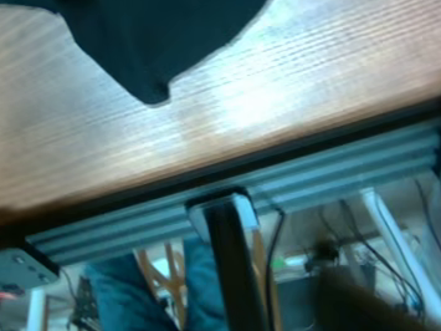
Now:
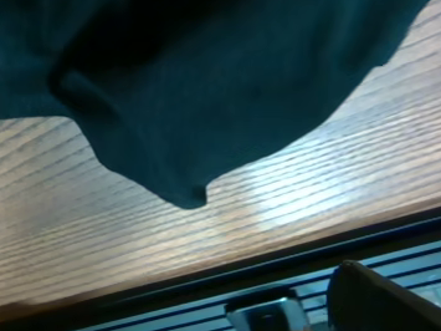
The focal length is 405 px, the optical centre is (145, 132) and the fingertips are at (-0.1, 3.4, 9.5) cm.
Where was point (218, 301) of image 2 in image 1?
[179, 202]
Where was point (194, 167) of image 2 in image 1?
[158, 58]
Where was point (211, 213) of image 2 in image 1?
[174, 113]
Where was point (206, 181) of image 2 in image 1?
[169, 76]
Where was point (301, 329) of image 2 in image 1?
[251, 226]
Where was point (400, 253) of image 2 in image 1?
[335, 155]
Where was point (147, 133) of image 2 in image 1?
[116, 15]
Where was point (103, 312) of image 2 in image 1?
[78, 214]
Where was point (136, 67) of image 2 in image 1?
out of view
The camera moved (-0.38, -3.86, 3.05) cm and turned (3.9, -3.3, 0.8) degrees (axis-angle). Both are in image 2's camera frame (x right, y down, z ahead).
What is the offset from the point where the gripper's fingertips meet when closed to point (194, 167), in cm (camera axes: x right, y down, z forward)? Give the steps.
Match in image 1: (158, 58)
Lens distortion: small
With the camera's turn undone = (158, 58) rotated by (-3.9, 3.3, -0.8) degrees = (180, 86)
Disparity in y = 86 - 167 = -81 px
Pixels from centre = 86 - 132 = -46 px
Depth = (focal length · move down - pixels from centre · move ahead) / disparity = (405 · (-3.86) - (-46) · 3.05) / (-81) = (-1563.3 - (-140.3)) / (-81) = -1423 / (-81) = 17.6 cm
Right of the camera = (x - centre x) · depth / focal length = (194 - 145) · 17.6 / 405 = 2.1 cm
Down from the camera = (y - centre y) · depth / focal length = (167 - 132) · 17.6 / 405 = 1.5 cm
From the fingertips = (right, down, depth) - fingertips = (2.1, 1.5, 17.6) - (-0.1, 3.4, 9.5) = (2.2, -1.9, 8.1) cm
Would closing now pinch that exact spot? no
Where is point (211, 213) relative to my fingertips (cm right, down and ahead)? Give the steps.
Match in image 1: (174, 113)
Lens distortion: small
With the camera's turn undone = (174, 113) rotated by (-3.9, 3.3, -0.8) degrees = (197, 140)
Disparity in y = 140 - 213 = -73 px
Pixels from centre = 140 - 132 = 8 px
Depth = (focal length · move down - pixels from centre · move ahead) / disparity = (405 · (-3.86) - 8 · 3.05) / (-73) = (-1563.3 - 24.4) / (-73) = -1587.7 / (-73) = 21.7 cm
Right of the camera = (x - centre x) · depth / focal length = (211 - 145) · 21.7 / 405 = 3.5 cm
Down from the camera = (y - centre y) · depth / focal length = (213 - 132) · 21.7 / 405 = 4.3 cm
From the fingertips = (right, down, depth) - fingertips = (3.5, 4.3, 21.7) - (-0.1, 3.4, 9.5) = (3.6, 0.9, 12.2) cm
Would closing now pinch that exact spot? no
